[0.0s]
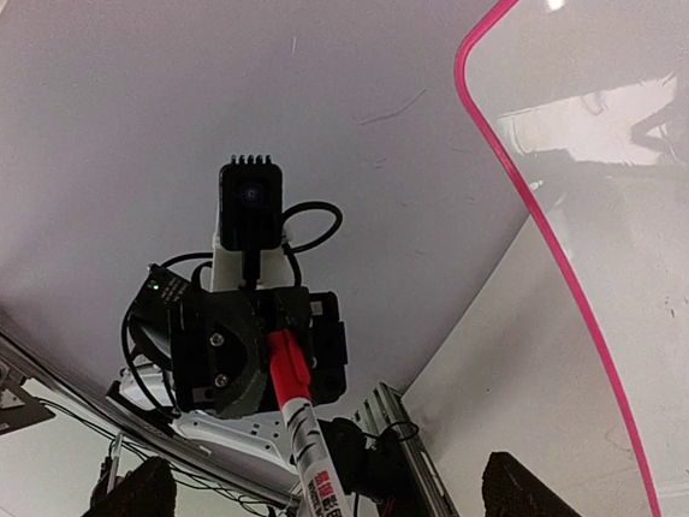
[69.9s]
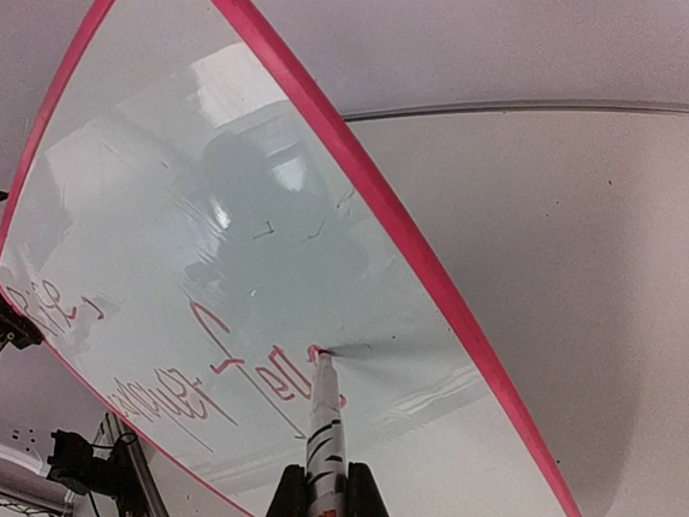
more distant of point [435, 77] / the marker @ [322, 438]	point [435, 77]
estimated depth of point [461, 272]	0.40 m
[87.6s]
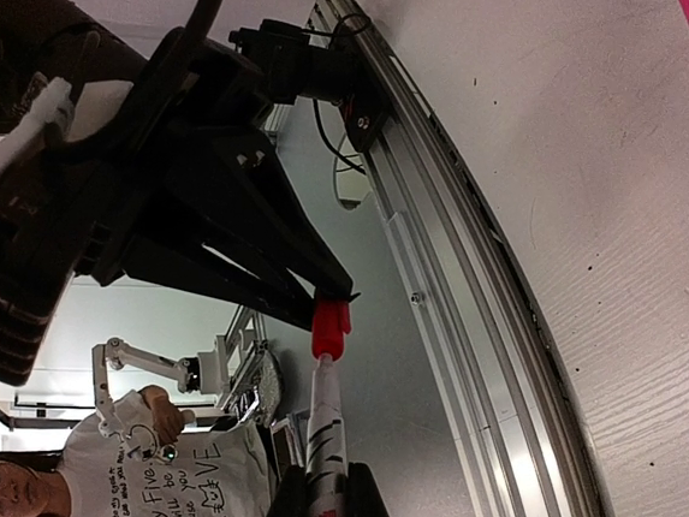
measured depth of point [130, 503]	0.73 m
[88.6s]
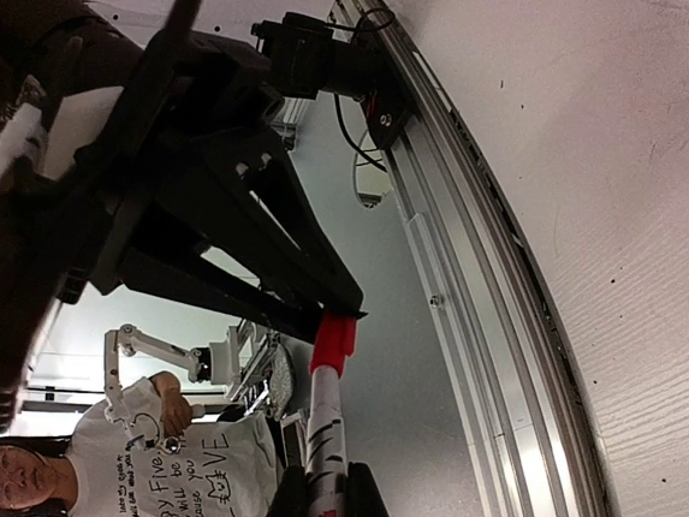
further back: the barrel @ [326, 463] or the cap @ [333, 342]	the cap
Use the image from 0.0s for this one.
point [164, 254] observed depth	0.60 m
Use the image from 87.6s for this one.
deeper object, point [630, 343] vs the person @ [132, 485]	the person @ [132, 485]
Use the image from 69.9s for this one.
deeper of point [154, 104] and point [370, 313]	point [370, 313]
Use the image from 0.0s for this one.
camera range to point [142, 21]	0.51 m
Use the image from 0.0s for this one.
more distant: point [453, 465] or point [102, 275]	point [102, 275]
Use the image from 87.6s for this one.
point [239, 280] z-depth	0.15 m
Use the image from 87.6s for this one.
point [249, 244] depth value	0.13 m
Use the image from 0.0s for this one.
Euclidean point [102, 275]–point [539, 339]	0.65 m
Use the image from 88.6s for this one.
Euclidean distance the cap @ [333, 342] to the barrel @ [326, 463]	0.05 m
